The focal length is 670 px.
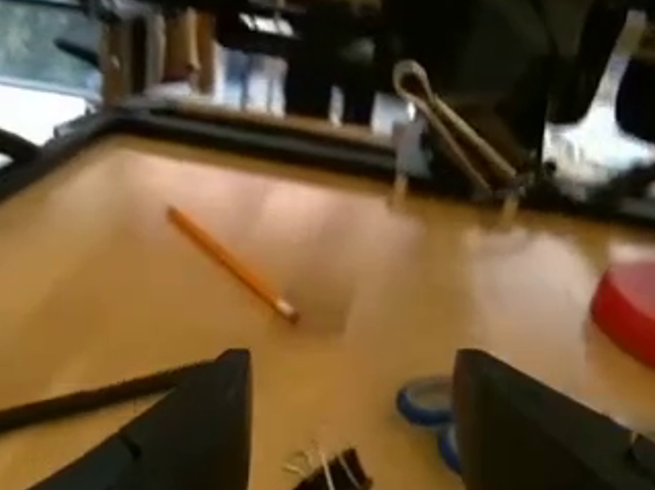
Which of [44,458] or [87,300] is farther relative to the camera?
[87,300]

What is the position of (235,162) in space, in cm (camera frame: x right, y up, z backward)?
(-9.6, 8.4, -68.1)

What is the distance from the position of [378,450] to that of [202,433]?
27.6cm

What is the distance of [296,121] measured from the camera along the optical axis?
0.800 m

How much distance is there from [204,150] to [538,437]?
661 mm

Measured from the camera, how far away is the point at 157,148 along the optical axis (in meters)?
0.686

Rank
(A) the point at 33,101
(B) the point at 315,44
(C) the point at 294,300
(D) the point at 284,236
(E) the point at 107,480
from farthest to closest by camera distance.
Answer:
(A) the point at 33,101 → (D) the point at 284,236 → (C) the point at 294,300 → (B) the point at 315,44 → (E) the point at 107,480

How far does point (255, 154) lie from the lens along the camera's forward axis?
2.312ft

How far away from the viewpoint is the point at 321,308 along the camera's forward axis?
1.469 ft

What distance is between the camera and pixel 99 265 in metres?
0.454

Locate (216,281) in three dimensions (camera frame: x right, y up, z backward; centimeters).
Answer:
(-7.8, -2.6, -46.1)

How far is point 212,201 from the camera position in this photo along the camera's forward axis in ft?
1.916

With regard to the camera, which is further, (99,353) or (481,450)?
(99,353)

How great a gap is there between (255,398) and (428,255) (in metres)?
0.242

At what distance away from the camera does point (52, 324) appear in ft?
1.259

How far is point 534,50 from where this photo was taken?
161 millimetres

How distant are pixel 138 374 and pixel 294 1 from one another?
22.1cm
